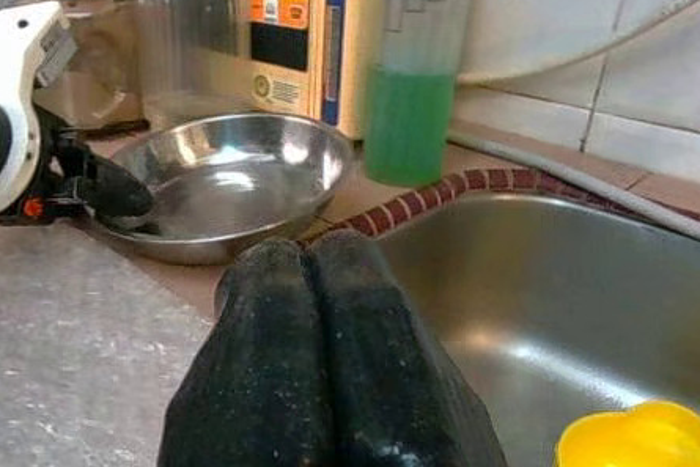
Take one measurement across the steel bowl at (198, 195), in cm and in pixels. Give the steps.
Real size: about 17.1 cm
Opposite edges: (100, 228), (349, 145)
Size in the image = sqrt((349 - 100)^2 + (228 - 145)^2) = 262 px
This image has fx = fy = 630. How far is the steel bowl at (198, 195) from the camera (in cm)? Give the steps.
Distance from the camera = focal length * real size / size in the image = 630 * 17.1 / 262 = 41.1 cm
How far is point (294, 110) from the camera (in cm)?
52.6
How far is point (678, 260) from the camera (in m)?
0.426
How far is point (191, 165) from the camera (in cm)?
45.9
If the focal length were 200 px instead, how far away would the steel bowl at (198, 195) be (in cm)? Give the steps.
Distance from the camera = focal length * real size / size in the image = 200 * 17.1 / 262 = 13.1 cm
